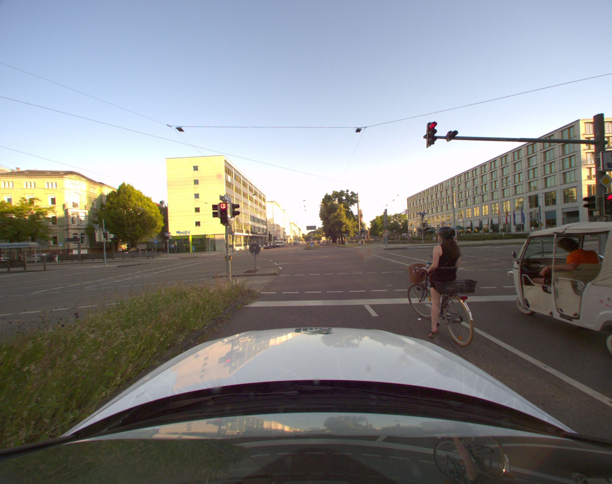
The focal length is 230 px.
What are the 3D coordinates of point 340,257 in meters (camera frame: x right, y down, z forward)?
(2.60, 1.47, 19.98)

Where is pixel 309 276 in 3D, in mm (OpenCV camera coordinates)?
(-44, 1593, 10243)

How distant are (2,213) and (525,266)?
213ft

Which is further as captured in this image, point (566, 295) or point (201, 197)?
point (201, 197)

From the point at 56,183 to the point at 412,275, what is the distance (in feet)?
219

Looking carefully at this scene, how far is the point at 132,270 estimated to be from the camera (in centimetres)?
1735

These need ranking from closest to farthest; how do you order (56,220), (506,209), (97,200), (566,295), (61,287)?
(566,295) → (61,287) → (56,220) → (97,200) → (506,209)

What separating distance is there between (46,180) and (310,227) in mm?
52111

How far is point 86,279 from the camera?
1409 cm

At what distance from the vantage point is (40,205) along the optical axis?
1748 inches

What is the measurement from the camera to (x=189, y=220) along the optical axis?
5473 cm

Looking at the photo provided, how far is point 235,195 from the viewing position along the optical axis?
6197cm

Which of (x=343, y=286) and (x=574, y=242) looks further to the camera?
(x=343, y=286)

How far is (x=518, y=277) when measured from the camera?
4229mm

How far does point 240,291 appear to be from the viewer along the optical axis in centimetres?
612

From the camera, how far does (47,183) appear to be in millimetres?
44881

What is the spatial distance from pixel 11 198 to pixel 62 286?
5520cm

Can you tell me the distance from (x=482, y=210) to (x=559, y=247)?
84.5 metres

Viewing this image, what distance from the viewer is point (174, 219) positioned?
54810 millimetres

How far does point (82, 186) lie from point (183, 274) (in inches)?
2118

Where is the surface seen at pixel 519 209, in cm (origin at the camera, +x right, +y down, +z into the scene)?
(5368, -777, 5880)

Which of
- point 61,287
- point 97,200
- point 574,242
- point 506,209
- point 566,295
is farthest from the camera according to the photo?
point 506,209

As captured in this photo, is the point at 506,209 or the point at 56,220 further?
the point at 506,209
